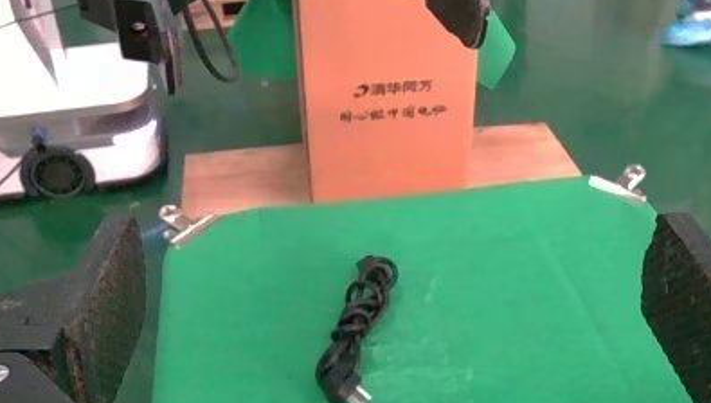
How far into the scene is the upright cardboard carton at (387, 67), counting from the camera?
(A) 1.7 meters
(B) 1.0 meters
(A)
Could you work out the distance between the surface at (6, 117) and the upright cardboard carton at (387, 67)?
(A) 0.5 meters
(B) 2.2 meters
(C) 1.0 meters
(C)
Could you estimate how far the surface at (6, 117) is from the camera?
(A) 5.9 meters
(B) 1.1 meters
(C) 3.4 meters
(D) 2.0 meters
(D)
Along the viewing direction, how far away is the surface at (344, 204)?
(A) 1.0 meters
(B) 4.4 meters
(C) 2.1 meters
(A)
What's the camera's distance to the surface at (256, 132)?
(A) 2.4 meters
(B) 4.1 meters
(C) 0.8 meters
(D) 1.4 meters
(A)
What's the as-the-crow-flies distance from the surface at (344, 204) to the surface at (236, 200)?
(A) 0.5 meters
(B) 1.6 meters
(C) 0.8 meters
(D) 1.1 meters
(D)
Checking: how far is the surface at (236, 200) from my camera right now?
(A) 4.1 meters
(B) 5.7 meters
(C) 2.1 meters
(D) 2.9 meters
(C)
